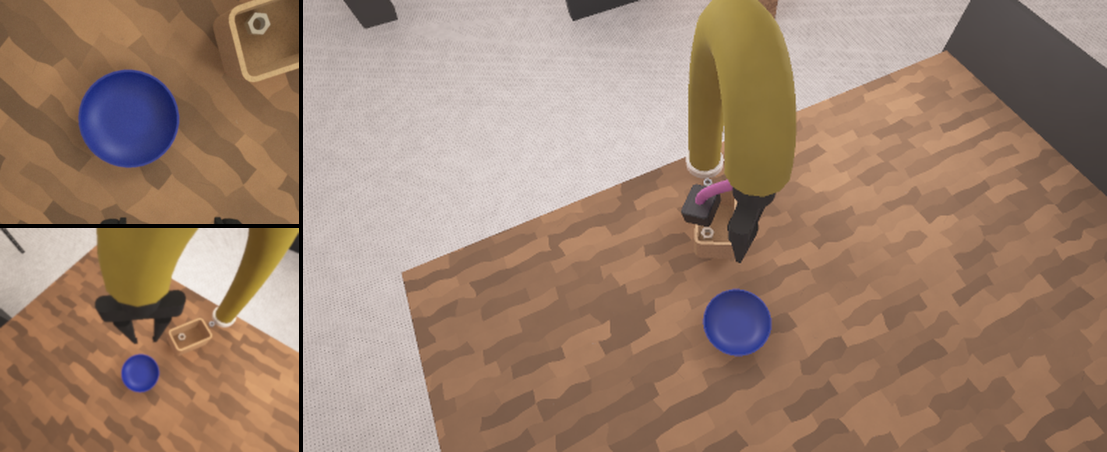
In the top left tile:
- Give me the range from the camera to the bin seen at (279, 39).
- ~35.9 cm.
- Looking at this photo, what's the depth of the nut seen at (263, 22)?
- ~34.7 cm.
- Distance from camera to the bowl seen at (128, 118): does it exceed 80 cm?
- No.
- Please compare point (228, 214) and point (64, 48) and say which is nearer to the camera.
- Point (64, 48).
- depth from camera for point (222, 138)
- ~38.8 cm.
- what is distance between point (75, 126) and point (64, 48)
- ~10.9 cm.
- Need depth of point (290, 68) from the camera.
- ~30.4 cm.
